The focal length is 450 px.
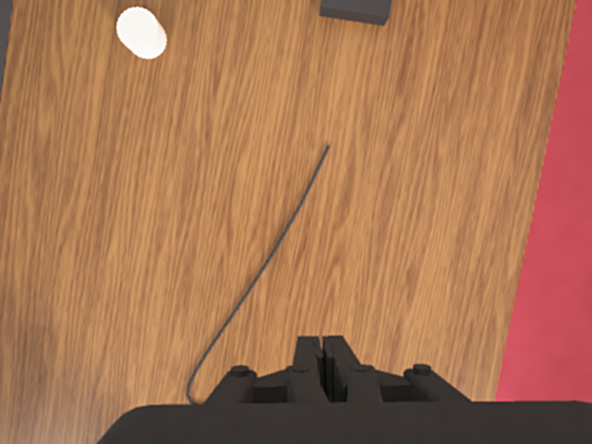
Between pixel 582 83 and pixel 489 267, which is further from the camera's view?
pixel 582 83

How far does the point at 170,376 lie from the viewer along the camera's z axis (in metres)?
0.441

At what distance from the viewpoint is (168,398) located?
442 millimetres

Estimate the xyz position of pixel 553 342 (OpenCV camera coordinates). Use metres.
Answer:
(0.459, 0.216, 0.808)

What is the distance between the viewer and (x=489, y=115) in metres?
0.431

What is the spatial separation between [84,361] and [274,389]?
39.5 cm

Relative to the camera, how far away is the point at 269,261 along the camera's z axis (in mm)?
435

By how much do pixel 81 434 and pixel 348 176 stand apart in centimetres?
36.1

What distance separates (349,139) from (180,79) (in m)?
0.167

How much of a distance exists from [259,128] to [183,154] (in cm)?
7.6

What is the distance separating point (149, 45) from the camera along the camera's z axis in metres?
0.392

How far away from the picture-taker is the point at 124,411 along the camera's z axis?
17.39 inches

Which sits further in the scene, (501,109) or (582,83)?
(582,83)

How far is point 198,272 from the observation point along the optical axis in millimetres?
434

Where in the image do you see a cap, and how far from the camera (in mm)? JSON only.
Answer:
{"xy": [141, 32], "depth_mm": 390}

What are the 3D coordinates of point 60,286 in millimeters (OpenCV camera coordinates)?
(-224, 61, 432)

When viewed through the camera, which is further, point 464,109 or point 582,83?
point 582,83

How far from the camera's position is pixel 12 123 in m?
0.420
